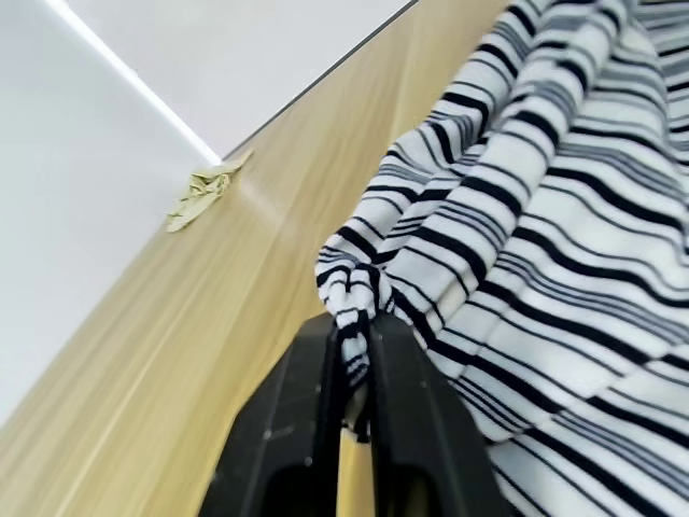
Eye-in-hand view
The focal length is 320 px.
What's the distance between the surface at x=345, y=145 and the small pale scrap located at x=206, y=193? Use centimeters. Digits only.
38.7
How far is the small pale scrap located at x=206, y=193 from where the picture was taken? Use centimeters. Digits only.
61.0
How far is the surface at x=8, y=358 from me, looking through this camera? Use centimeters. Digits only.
50.1
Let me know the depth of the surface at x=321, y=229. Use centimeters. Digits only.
25.3
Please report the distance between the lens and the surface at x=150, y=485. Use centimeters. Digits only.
19.3
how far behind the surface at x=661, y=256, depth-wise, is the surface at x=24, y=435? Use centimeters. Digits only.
29.4
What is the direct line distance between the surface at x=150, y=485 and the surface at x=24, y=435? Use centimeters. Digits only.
35.2
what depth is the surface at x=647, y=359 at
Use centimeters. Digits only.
8.7
